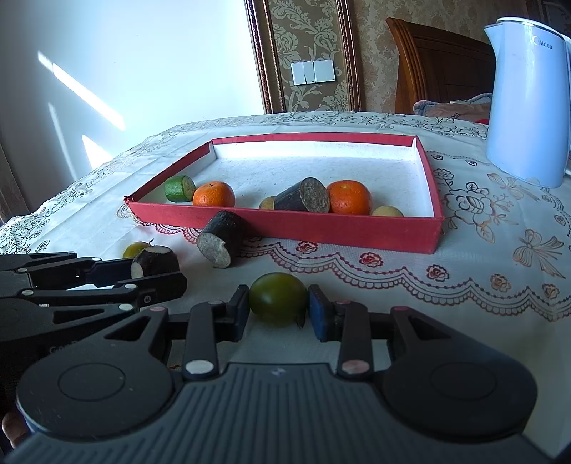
Is the spot at (90, 70) more remote from the camera than the green fruit at (278, 302)? Write 1 for yes and 0 for no. -> 1
Is the camera closer to the spot at (296, 322) than to the spot at (167, 87)? Write 1 for yes and 0 for no. -> 1
In this image, is the spot at (320, 436) over 90 mm away from the camera? Write 1 for yes and 0 for no. -> 0
